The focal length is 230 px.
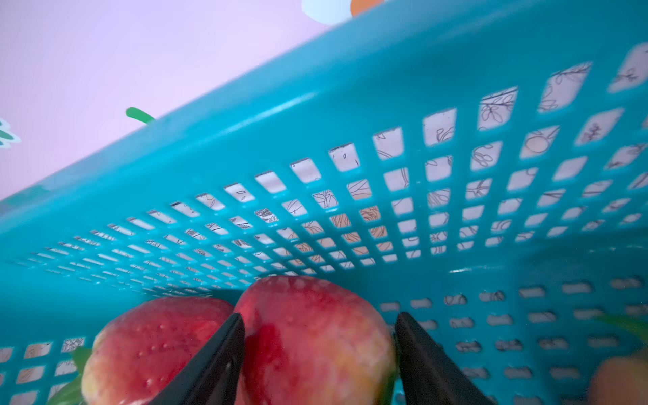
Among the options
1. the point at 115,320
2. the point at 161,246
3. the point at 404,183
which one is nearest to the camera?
the point at 404,183

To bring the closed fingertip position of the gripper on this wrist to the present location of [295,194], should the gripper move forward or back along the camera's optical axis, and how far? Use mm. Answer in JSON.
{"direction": "back", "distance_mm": 26}

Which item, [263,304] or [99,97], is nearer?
[263,304]

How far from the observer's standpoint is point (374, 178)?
6.3 cm

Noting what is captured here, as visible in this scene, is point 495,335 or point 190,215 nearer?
point 190,215

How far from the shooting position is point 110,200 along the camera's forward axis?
0.070m

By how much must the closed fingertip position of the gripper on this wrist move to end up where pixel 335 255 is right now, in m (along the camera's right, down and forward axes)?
(0.008, -0.025, 0.011)

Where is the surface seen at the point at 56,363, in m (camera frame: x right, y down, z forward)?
(-0.152, 0.090, 0.131)

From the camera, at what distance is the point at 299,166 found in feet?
0.196

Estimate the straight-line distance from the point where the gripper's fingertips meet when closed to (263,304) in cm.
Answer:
2.5

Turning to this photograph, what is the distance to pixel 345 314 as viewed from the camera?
86 millimetres

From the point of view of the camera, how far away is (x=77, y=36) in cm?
12.4

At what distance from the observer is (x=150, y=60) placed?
139 millimetres

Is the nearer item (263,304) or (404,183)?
(404,183)

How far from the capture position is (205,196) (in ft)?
0.227

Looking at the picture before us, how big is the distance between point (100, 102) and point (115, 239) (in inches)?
5.01

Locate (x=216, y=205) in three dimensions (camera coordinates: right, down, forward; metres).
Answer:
(-0.034, 0.003, 0.073)

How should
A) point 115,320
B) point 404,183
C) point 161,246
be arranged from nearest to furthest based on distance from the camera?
point 404,183 → point 161,246 → point 115,320

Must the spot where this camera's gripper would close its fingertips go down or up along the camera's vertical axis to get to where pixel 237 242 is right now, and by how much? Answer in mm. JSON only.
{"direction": "up", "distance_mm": 33}

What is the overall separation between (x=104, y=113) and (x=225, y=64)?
0.104 m

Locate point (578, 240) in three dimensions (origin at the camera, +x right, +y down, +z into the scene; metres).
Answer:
(0.105, 0.016, 0.092)

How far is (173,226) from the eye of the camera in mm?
81

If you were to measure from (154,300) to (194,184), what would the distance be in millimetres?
117

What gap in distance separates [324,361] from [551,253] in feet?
0.340

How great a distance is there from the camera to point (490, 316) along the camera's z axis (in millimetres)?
101

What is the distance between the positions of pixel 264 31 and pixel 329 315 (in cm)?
14.3

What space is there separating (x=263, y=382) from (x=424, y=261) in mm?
83
